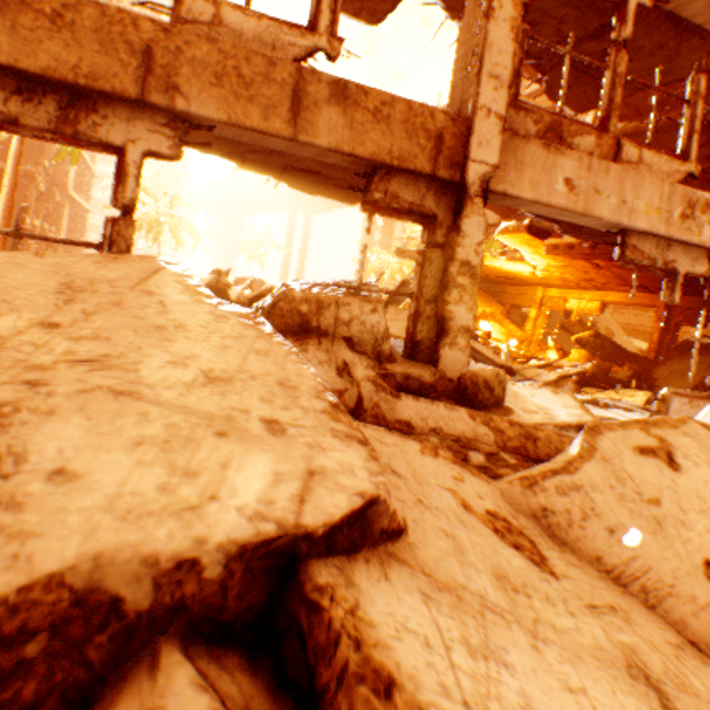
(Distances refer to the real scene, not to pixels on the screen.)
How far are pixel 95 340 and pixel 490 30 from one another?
15.5 feet

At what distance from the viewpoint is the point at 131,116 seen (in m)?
4.16

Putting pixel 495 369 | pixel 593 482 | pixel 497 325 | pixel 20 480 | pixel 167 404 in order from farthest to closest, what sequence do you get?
pixel 497 325 → pixel 495 369 → pixel 593 482 → pixel 167 404 → pixel 20 480

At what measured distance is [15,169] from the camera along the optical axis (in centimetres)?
1723

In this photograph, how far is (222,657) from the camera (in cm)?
185

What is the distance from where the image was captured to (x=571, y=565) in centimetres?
324

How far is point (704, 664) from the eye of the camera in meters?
2.95

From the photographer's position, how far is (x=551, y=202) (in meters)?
5.62

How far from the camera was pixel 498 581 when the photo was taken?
8.57ft

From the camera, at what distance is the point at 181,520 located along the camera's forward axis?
70.5 inches

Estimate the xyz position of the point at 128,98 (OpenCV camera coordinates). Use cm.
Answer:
(-179, -205, 405)

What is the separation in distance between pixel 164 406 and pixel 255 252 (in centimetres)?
6911

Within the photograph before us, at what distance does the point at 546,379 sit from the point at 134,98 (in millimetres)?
9227

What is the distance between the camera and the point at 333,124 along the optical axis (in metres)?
4.64

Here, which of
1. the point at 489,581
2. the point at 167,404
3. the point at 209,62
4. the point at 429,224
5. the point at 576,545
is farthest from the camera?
the point at 429,224

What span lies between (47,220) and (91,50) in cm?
3036

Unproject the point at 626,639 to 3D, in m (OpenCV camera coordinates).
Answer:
(1.35, 1.38, 2.75)

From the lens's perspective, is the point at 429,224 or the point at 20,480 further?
the point at 429,224

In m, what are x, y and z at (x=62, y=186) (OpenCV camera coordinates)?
(-17.93, -10.53, 32.19)

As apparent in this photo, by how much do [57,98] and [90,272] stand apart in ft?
5.60

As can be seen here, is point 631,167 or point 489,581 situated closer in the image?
point 489,581

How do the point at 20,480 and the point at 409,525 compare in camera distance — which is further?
the point at 409,525

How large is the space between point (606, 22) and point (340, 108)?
5108 millimetres
